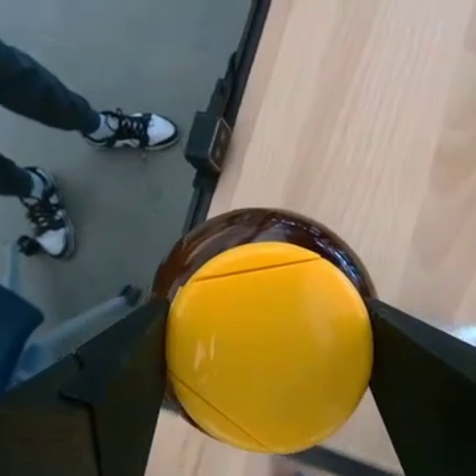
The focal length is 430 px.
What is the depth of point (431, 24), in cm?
27.6
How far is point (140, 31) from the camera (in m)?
1.371
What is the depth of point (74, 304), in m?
1.281
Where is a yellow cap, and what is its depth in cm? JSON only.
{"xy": [269, 347], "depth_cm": 8.9}
